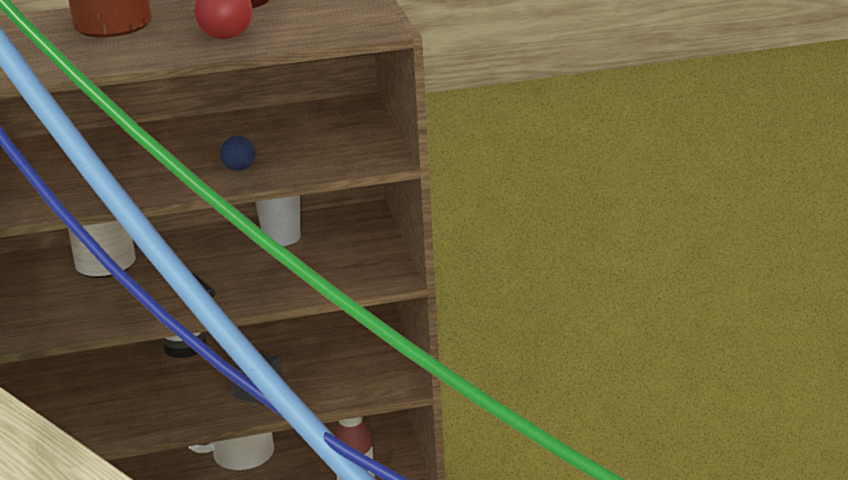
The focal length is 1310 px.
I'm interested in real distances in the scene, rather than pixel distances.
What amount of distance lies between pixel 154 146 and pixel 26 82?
46 millimetres

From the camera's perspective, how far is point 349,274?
62.62 inches

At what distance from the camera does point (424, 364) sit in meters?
0.299

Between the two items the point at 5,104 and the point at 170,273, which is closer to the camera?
the point at 170,273

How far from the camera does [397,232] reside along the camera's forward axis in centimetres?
168.2

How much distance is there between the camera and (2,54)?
0.347 m

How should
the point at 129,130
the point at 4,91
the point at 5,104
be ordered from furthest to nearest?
the point at 5,104 → the point at 4,91 → the point at 129,130

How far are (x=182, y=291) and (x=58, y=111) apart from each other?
59mm

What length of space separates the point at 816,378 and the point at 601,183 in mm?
826

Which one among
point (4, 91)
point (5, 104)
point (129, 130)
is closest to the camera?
point (129, 130)

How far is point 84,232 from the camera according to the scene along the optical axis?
1.188 ft

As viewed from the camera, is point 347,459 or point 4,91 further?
point 4,91

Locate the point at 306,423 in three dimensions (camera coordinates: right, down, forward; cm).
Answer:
(-3.0, 4.7, 33.4)

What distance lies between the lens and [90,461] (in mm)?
726

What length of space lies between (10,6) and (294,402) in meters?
0.126

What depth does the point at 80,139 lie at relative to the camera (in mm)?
347

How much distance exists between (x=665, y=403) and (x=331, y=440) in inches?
73.25

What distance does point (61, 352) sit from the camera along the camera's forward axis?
1480 millimetres

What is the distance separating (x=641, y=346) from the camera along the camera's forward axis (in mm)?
2287

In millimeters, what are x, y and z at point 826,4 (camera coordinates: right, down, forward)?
(1088, -637, 3548)

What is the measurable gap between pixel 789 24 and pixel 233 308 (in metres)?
2.445

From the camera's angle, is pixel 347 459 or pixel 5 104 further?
pixel 5 104

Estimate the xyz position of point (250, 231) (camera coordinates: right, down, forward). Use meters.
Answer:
(-0.042, -0.002, 0.317)
